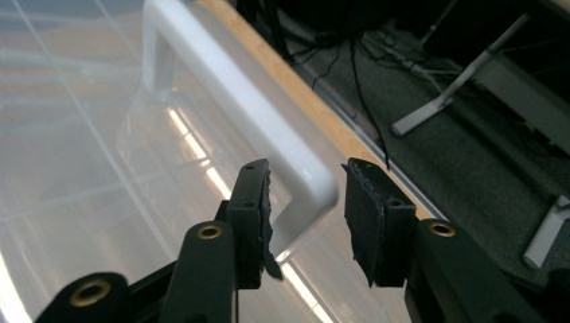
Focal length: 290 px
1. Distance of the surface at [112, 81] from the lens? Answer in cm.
39.7 cm
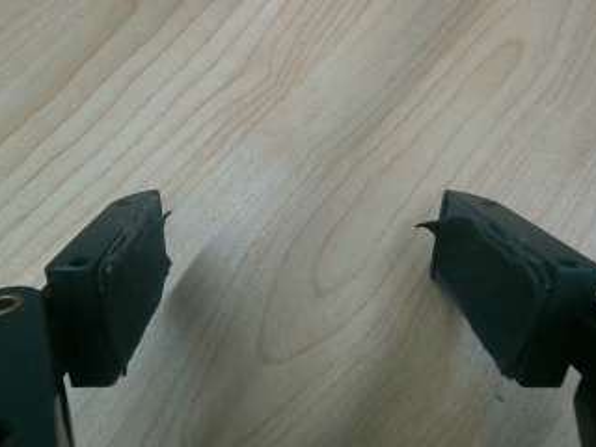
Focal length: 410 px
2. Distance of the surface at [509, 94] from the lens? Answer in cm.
12.7 cm
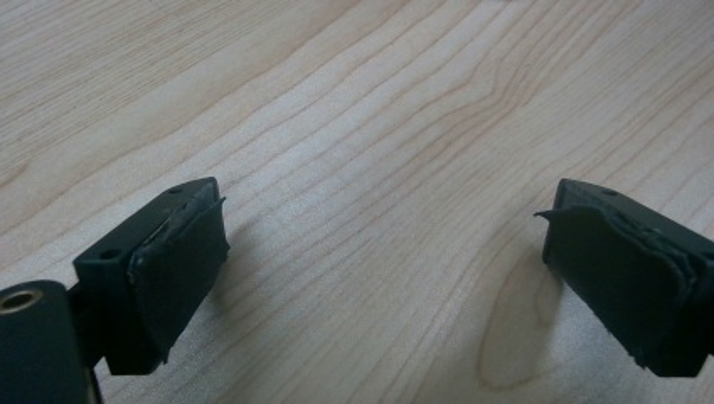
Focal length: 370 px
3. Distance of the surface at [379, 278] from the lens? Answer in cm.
9.6 cm
